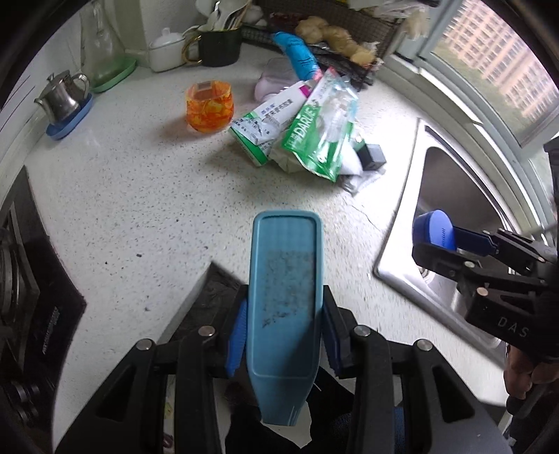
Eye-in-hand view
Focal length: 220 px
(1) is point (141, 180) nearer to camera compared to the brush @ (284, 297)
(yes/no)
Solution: no
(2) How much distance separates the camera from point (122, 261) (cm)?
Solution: 18.4 cm
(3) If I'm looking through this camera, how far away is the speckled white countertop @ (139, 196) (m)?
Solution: 0.209 m
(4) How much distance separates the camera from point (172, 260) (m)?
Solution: 0.195 m
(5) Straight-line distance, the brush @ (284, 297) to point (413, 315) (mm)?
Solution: 210 mm
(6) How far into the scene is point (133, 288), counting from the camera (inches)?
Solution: 7.0 in
